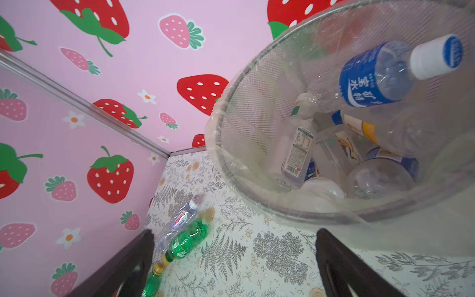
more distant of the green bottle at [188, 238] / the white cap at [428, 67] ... The green bottle
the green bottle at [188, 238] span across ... 58 millimetres
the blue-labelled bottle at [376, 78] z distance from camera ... 182 millimetres
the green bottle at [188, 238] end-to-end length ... 165 millimetres
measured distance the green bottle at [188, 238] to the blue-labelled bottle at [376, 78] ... 524 millimetres
